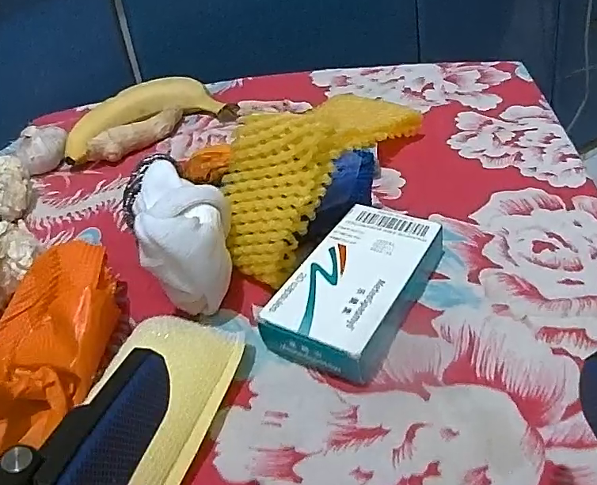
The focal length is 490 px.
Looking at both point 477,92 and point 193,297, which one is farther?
point 477,92

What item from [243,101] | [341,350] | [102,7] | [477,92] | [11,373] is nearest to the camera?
[341,350]

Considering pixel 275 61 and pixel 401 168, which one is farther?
pixel 275 61

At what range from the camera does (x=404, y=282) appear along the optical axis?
0.664 feet

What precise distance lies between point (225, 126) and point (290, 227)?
0.663 ft

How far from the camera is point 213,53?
25.55 inches

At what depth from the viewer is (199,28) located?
24.40 inches

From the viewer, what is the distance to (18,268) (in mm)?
261

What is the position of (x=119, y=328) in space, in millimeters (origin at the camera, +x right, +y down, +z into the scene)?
(-95, 45, 242)

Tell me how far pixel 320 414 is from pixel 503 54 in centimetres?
88.5

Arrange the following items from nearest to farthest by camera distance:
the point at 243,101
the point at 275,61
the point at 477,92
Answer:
the point at 477,92 → the point at 243,101 → the point at 275,61

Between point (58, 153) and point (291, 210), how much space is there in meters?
0.283

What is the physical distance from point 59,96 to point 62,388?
1.732 feet

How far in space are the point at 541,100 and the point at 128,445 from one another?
38.1 centimetres

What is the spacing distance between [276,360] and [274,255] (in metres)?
0.049

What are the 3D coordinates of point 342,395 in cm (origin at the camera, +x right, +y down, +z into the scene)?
(1.6, 6.2, 18.9)

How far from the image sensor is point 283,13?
651 mm

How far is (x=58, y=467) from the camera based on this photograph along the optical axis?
7.1cm

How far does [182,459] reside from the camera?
16.9 cm

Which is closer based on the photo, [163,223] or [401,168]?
[163,223]

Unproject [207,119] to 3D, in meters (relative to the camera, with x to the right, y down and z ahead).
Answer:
(-0.082, -0.106, 0.413)

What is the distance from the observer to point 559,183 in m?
0.264

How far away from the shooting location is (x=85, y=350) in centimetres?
20.2
